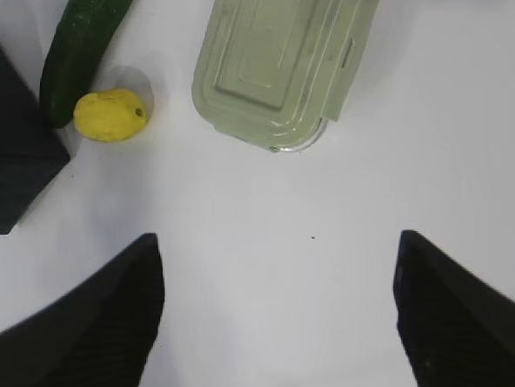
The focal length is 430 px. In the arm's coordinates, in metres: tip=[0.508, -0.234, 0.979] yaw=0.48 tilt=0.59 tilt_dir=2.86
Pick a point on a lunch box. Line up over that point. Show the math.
Lunch box: pixel (284, 57)
Spot straight below the gripper: (394, 199)
Offset right in the image: about -0.058 m
Offset up in the image: about 0.092 m
Image right, in the arm's axes = (cos(yaw), sin(yaw)) = (cos(0.48), sin(0.48)) = (0.887, 0.462)
Image up, in the arm's axes = (-sin(yaw), cos(yaw)) = (-0.462, 0.887)
Move = offset right * image right + offset up * image up = -0.058 * (0.887, 0.462) + 0.092 * (-0.462, 0.887) = (-0.094, 0.055) m
Goal = tip + move = (0.508, -0.234) + (-0.094, 0.055) = (0.414, -0.179) m
Distance to move = sqrt((-0.094)^2 + 0.055^2) = 0.109 m
Already lined up (within 0.02 m)? 0.109 >= 0.02, so no
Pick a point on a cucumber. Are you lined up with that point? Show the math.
Cucumber: pixel (86, 42)
Spot straight below the gripper: (394, 199)
Offset right in the image: about -0.262 m
Offset up in the image: about 0.133 m
Image right, in the arm's axes = (cos(yaw), sin(yaw)) = (cos(0.48), sin(0.48)) = (0.887, 0.462)
Image up, in the arm's axes = (-sin(yaw), cos(yaw)) = (-0.462, 0.887)
Move = offset right * image right + offset up * image up = -0.262 * (0.887, 0.462) + 0.133 * (-0.462, 0.887) = (-0.294, -0.003) m
Goal = tip + move = (0.508, -0.234) + (-0.294, -0.003) = (0.214, -0.237) m
Distance to move = sqrt((-0.294)^2 + (-0.003)^2) = 0.294 m
Lined up (within 0.02 m)? 0.294 >= 0.02, so no
